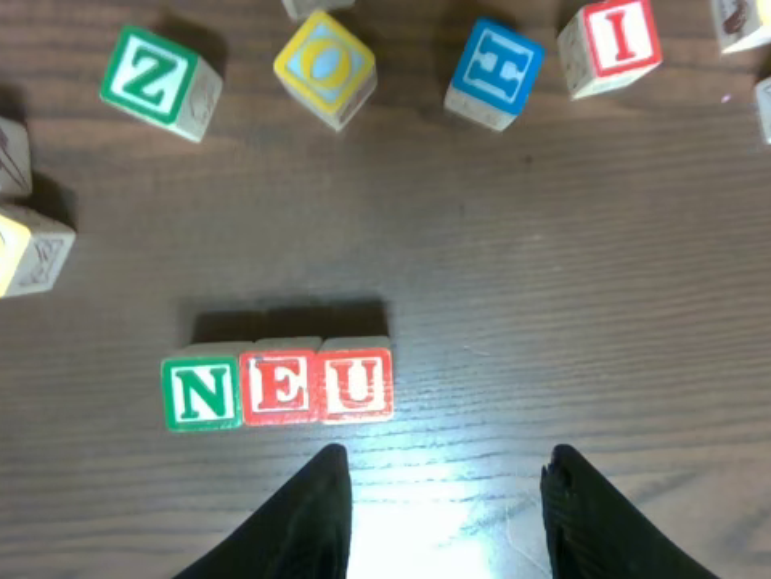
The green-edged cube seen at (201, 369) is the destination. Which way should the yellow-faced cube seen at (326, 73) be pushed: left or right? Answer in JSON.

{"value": "left"}

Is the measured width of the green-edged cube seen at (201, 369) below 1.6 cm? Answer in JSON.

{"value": false}

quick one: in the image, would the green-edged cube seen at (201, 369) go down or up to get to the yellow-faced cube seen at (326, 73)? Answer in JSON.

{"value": "up"}

